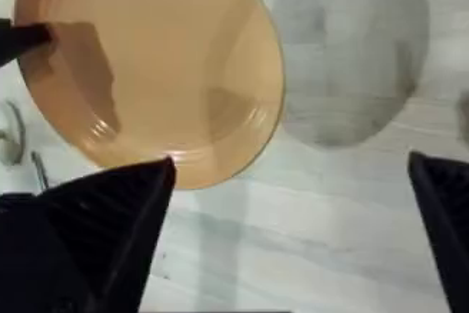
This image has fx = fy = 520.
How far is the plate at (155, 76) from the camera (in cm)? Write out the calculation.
Physical size ≈ 17.1 cm
Edges: (15, 11), (283, 86)
Size in the image = sqrt((283 - 15)^2 + (86 - 11)^2) = 278 px
Distance = focal length * physical size / size in the image = 520 * 17.1 / 278 = 32.0 cm
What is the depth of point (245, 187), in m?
0.542
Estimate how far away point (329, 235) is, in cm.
48.3
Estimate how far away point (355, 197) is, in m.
0.462
